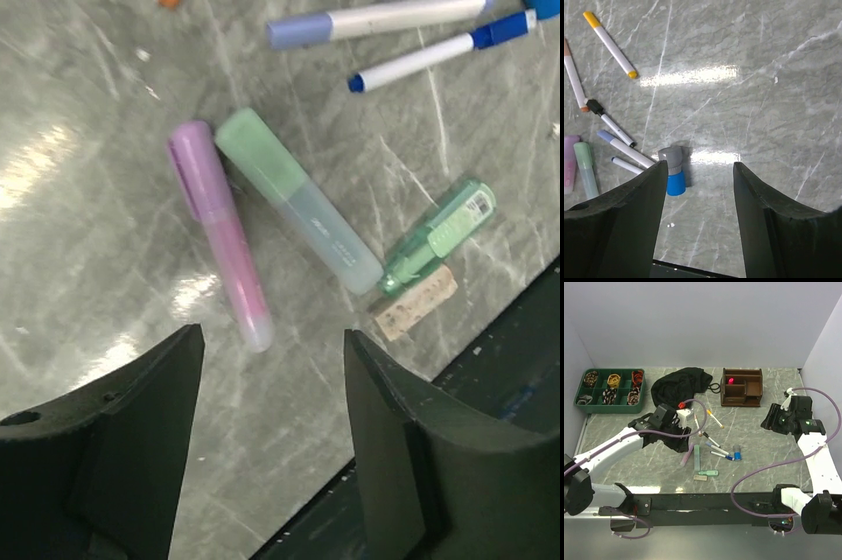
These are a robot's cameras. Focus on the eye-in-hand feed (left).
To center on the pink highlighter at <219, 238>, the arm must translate left.
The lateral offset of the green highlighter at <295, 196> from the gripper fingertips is 0.7 centimetres right.
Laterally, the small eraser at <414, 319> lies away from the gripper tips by 7.9 centimetres right.
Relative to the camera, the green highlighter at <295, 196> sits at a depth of 22.8 centimetres.
